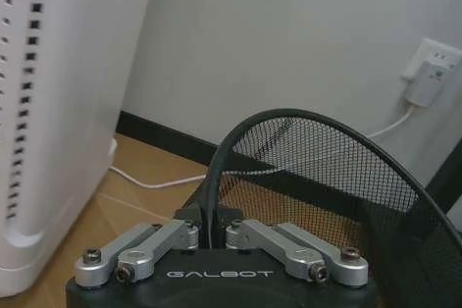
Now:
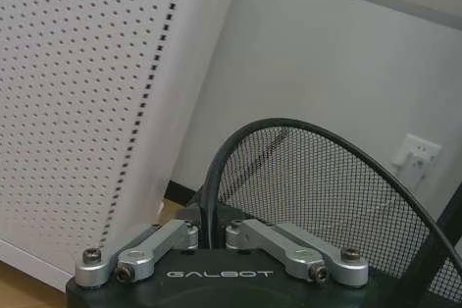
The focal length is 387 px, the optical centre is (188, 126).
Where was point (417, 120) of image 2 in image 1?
[437, 19]
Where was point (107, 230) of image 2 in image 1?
[15, 190]
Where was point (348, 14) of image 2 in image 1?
out of view
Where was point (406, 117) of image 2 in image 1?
[423, 16]
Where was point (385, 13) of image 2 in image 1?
out of view
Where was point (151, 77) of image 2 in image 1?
out of view
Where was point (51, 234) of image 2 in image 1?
out of view
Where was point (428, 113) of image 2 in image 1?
[451, 9]
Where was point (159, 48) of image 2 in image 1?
out of view
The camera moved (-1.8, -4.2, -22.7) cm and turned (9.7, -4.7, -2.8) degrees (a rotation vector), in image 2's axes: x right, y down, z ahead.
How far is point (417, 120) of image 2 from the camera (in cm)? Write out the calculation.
Match in image 1: (437, 19)
Lens distortion: small
With the camera's turn undone = (437, 19) rotated by (-9.7, 4.7, 2.8) degrees = (480, 96)
Shift in x = 480 − 417 = 63 px
Pixels from centre = 480 − 188 = 292 px
Depth = (focal length × move right − pixels from centre × move ahead) / shift = (387 × (-1.8) − 292 × (-22.7)) / 63 = (-696.6 − (-6628.4)) / 63 = 5931.8 / 63 = 94.2 cm
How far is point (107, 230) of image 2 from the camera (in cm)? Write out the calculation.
Match in image 1: (15, 190)
Lens distortion: small
With the camera's turn undone = (15, 190) rotated by (-9.7, 4.7, 2.8) degrees = (41, 249)
Shift in x = 41 − 107 = -66 px
Pixels from centre = 41 − 188 = -147 px
Depth = (focal length × move right − pixels from centre × move ahead) / shift = (387 × (-1.8) − (-147) × (-22.7)) / (-66) = (-696.6 − 3336.9) / (-66) = -4033.5 / (-66) = 61.1 cm
